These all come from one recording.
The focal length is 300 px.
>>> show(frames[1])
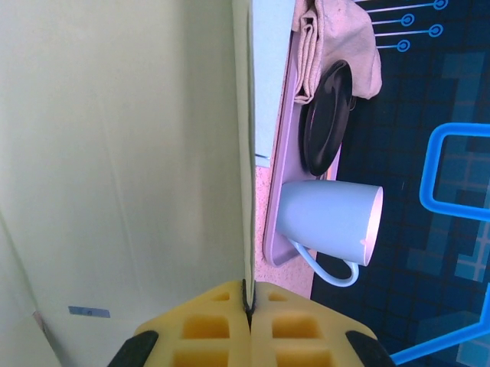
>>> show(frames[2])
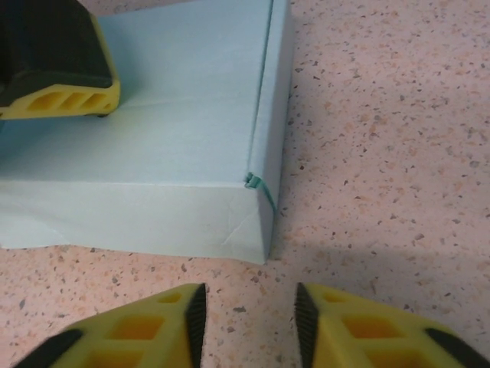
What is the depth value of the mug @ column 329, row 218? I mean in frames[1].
Approx. 29.4 centimeters.

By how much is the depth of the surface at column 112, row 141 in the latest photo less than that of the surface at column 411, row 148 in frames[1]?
32.8 centimeters.

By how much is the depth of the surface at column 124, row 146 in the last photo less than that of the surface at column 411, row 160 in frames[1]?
33.1 centimeters.

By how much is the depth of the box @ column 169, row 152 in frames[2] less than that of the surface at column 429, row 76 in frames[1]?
31.8 centimeters.

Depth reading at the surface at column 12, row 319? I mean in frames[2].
Approx. 16.0 centimeters.

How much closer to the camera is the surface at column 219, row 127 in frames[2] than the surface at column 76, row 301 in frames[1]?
4.7 centimeters.

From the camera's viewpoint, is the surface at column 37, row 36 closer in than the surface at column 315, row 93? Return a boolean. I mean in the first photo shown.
True

